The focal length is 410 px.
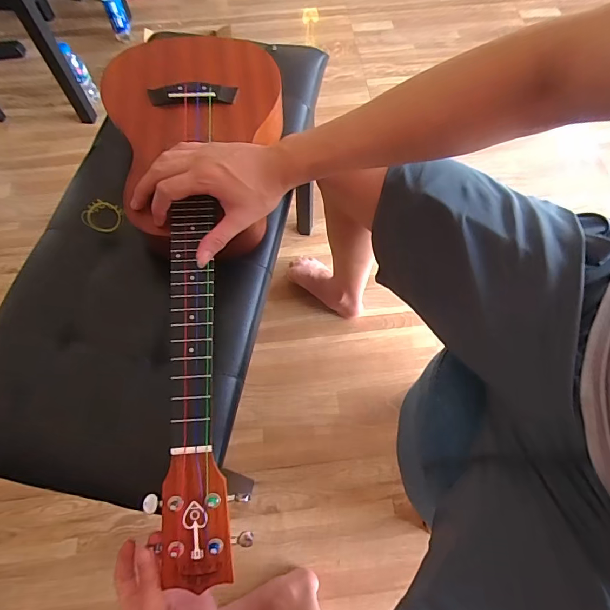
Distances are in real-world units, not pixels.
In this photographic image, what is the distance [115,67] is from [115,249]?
0.208 metres

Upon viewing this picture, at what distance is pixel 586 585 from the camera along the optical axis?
0.295 meters

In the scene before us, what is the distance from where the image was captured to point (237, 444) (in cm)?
86.0

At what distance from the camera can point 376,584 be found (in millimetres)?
750

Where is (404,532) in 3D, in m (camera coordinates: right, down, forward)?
(0.189, 0.435, 0.778)

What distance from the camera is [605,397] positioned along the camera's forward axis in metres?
0.332

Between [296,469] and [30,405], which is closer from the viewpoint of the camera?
[30,405]

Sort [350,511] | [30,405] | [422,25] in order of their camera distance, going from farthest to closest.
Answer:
[422,25]
[350,511]
[30,405]

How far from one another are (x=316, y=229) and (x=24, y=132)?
1.118 metres

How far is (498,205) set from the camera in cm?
43.7

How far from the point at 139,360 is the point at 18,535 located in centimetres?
67.7

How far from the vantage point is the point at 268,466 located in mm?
844

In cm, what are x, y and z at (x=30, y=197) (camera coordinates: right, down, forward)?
(-83.7, -32.7, 124.3)

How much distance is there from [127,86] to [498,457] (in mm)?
567

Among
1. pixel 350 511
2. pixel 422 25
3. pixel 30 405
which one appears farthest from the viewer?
pixel 422 25

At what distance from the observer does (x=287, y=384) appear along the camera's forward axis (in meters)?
0.915

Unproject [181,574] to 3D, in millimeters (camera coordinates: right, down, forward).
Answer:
(-109, 239, 362)

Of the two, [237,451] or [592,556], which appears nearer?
[592,556]

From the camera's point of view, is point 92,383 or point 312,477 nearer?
point 92,383

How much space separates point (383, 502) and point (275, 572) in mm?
241

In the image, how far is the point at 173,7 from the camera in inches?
67.23

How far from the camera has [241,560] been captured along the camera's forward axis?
2.500 feet

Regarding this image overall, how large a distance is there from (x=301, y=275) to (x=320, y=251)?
128 millimetres
